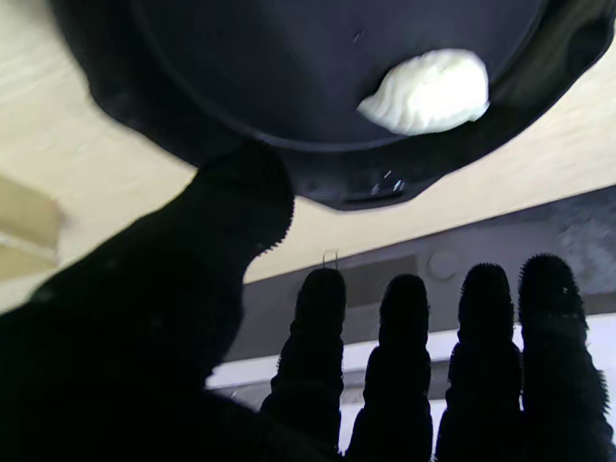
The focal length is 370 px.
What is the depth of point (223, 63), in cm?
18.0
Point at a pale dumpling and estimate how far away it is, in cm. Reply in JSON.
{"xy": [431, 96], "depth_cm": 20.1}
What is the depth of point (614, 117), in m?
0.279
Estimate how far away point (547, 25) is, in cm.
18.6
